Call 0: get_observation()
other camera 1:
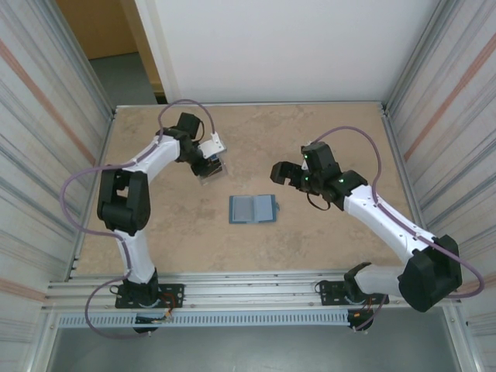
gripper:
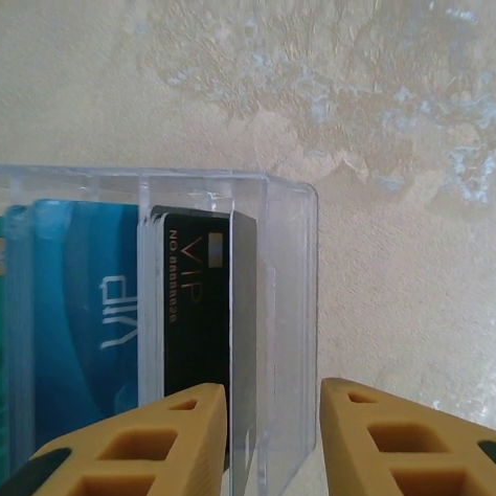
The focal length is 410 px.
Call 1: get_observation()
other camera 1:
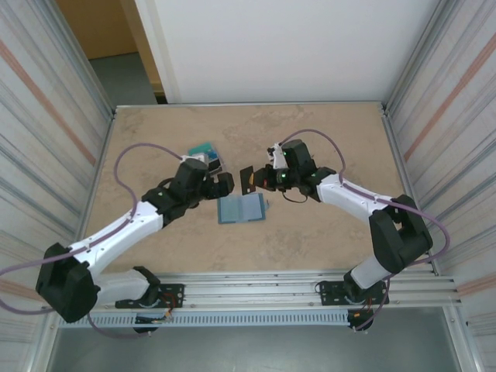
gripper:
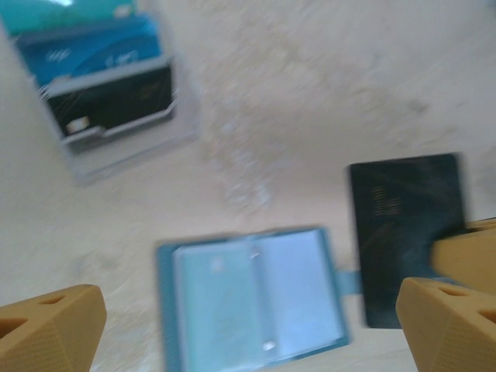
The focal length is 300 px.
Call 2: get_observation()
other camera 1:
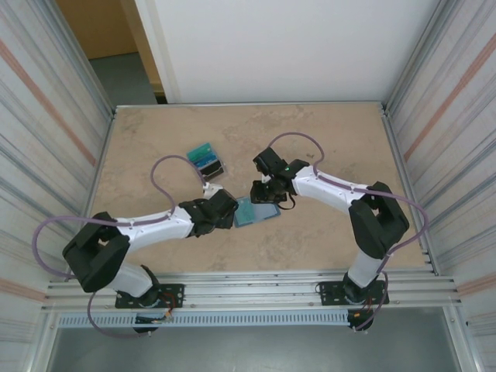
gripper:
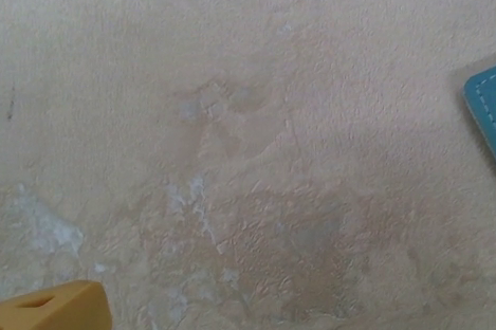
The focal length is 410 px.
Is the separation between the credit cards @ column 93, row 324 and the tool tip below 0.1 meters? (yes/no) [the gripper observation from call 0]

yes

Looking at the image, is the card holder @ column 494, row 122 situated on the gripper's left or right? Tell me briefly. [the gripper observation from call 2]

From what I can see, right.

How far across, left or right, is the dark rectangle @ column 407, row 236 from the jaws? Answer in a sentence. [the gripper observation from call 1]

That's 0.080 meters right.

